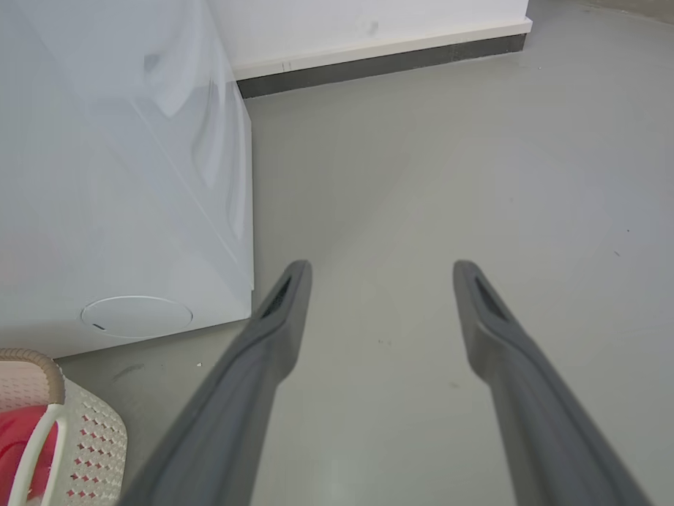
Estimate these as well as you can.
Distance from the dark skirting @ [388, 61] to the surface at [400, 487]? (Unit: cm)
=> ~84.2 centimeters.
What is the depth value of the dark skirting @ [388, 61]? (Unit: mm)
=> ~842 millimeters.
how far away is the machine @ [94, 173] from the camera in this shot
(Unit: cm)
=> ~28.3 centimeters.
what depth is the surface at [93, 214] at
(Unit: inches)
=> ~12.3 inches.
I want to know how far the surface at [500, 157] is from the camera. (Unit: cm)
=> ~65.4 centimeters.
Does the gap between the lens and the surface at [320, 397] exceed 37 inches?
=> Nope.
